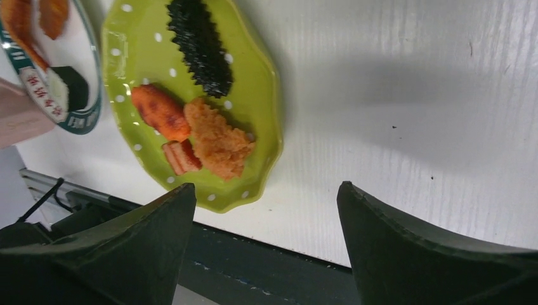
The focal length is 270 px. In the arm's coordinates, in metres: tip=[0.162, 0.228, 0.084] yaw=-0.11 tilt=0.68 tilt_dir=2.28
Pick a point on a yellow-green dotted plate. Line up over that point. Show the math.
Yellow-green dotted plate: at (143, 57)
Going straight down, the gripper lands at: (314, 145)
Gap right in the picture ≈ -0.162 m
Gap up in the picture ≈ 0.056 m
Picture right, in the arm's axes = (cos(yaw), sin(yaw)) = (cos(-0.11), sin(-0.11)) = (0.994, -0.110)
Picture up, in the arm's axes = (-sin(yaw), cos(yaw)) = (0.110, 0.994)
Move = gap right · picture right + gap up · picture up = -0.162 · (0.994, -0.110) + 0.056 · (0.110, 0.994) = (-0.155, 0.073) m
Goal = tip + move = (0.162, 0.228) + (-0.155, 0.073) = (0.007, 0.301) m
Length of the move = √((-0.155)² + 0.073²) = 0.171 m
Lined up before moving (within 0.02 m)? 0.171 ≥ 0.02, so no
